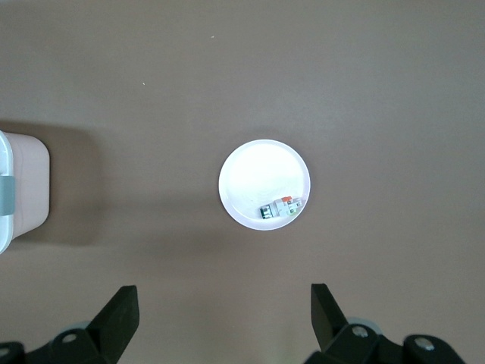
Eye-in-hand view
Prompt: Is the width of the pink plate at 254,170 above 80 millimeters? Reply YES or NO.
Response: YES

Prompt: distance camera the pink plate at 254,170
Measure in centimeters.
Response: Depth: 59.9 centimeters.

